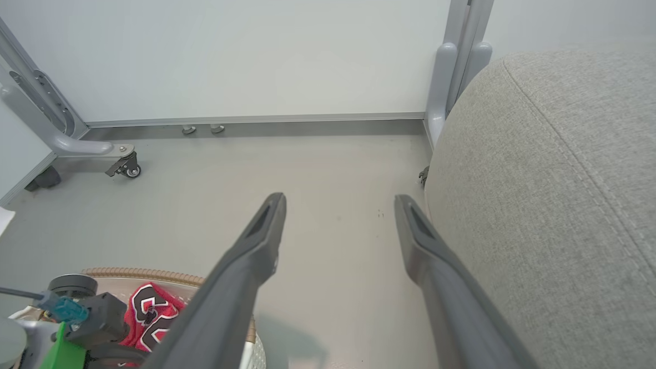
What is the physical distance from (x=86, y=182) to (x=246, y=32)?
0.552m

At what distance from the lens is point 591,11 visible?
433 millimetres

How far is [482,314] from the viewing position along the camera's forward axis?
6.1 centimetres

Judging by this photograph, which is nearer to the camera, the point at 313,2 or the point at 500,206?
the point at 500,206

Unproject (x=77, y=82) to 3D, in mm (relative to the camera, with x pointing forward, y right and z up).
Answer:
(621, -595, 242)

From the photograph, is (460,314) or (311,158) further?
(311,158)

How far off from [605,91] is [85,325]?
0.419 m

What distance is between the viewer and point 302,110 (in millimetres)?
636

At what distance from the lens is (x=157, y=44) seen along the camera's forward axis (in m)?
0.544

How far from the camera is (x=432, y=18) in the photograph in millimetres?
476

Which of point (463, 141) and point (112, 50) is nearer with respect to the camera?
point (463, 141)

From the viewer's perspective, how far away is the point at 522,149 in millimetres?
193

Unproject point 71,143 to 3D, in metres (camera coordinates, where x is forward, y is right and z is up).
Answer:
(0.611, -0.595, 0.095)

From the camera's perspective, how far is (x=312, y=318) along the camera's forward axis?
0.407 metres

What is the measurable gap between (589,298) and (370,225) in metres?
0.383

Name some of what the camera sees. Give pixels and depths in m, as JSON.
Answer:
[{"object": "seat", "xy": [574, 202], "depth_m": 0.150}, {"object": "post", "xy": [462, 64], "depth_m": 0.522}]

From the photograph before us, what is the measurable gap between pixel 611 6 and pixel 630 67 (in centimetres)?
41.8

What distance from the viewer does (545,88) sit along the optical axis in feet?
0.675
